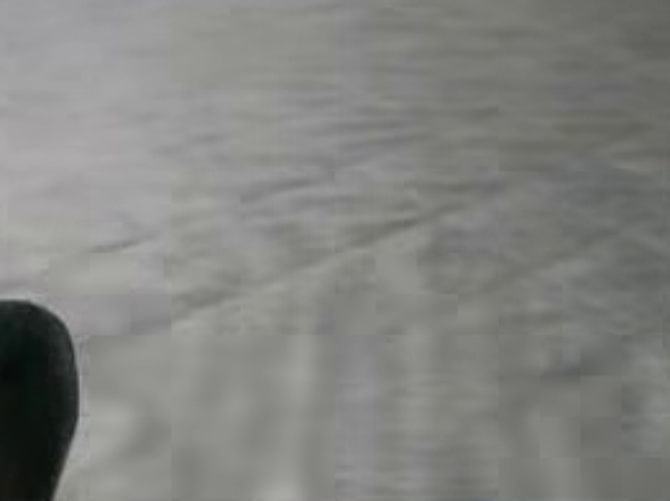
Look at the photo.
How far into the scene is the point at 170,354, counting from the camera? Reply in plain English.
That's 628 millimeters.
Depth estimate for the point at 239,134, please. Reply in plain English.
863 millimeters.
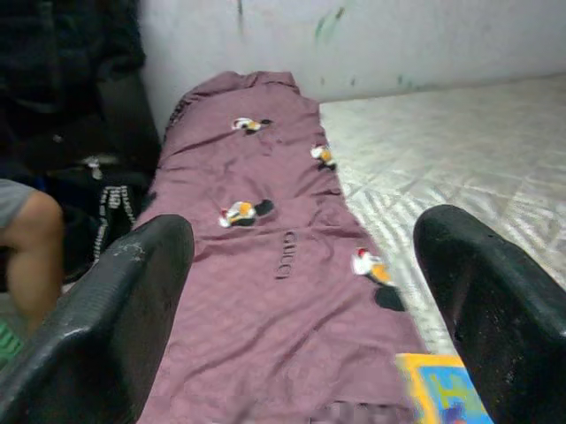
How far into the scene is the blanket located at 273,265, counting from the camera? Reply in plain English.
That's 596 millimeters.
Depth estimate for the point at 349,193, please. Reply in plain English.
804 millimeters.
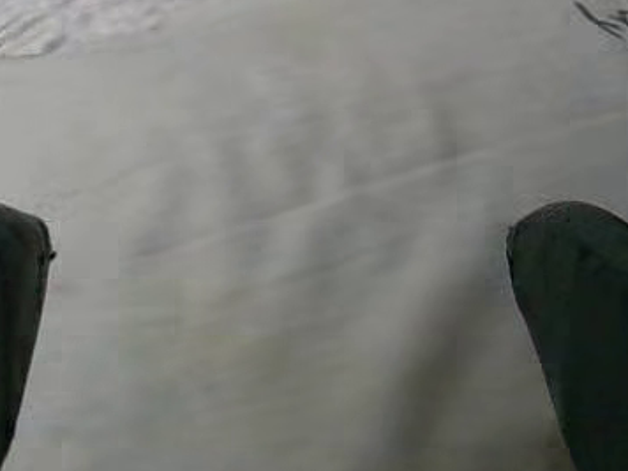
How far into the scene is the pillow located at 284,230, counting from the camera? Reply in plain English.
That's 210 millimeters.
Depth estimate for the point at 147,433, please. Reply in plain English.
169 millimeters.
